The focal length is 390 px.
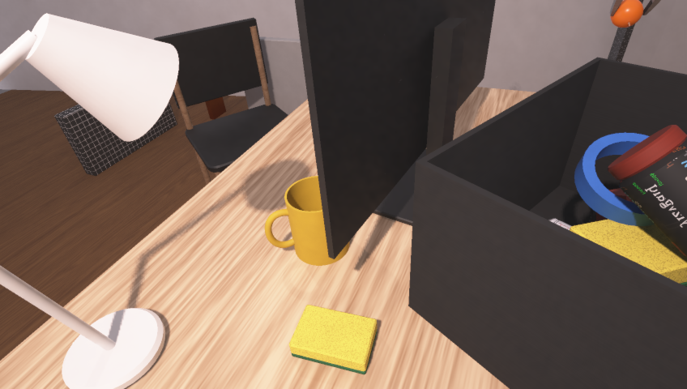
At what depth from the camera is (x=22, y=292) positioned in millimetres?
370

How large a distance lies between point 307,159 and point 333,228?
40.3 cm

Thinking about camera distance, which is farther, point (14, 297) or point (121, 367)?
point (14, 297)

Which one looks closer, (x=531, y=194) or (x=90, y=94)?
(x=90, y=94)

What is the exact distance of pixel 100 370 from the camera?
441 mm

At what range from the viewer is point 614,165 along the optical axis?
34.6 cm

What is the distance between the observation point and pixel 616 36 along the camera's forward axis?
233.4 centimetres

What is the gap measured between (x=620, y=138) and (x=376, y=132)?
0.26 m

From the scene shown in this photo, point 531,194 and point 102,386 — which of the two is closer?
point 102,386

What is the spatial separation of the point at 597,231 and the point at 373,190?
241mm

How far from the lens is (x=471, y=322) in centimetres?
41.3

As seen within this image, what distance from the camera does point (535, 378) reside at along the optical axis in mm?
373

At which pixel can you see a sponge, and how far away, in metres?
(334, 339), 0.445 metres

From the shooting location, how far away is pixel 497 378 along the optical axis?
1.377 feet

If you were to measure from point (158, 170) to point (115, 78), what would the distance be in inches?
88.23

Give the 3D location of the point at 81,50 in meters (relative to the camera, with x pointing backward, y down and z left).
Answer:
(-0.307, -0.113, 0.206)

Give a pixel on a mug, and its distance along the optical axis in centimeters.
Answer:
(305, 224), 52.3 centimeters

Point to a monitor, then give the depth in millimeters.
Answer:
(384, 97), 445 millimeters

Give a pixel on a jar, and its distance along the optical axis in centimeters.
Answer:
(658,181), 31.9 centimeters

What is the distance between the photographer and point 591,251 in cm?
27.0

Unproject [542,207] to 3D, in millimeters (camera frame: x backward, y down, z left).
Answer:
(-634, 20, -323)
